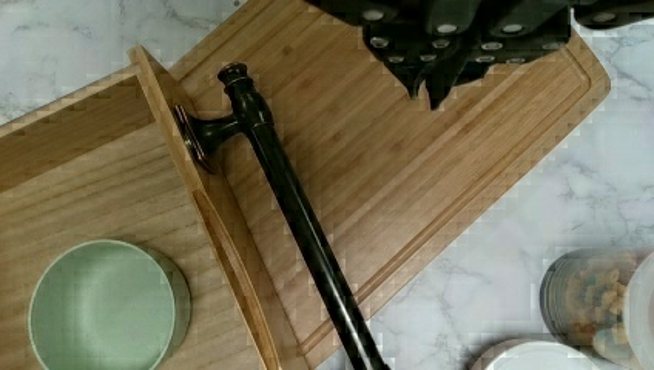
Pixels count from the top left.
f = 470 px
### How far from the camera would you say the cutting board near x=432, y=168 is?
42.9 cm

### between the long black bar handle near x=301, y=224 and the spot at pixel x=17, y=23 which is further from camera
The spot at pixel x=17, y=23

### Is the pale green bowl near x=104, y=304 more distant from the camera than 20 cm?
Yes

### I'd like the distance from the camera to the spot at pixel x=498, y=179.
42.6 cm

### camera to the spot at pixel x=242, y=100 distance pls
36.5 cm

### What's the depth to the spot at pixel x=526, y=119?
43.3 cm

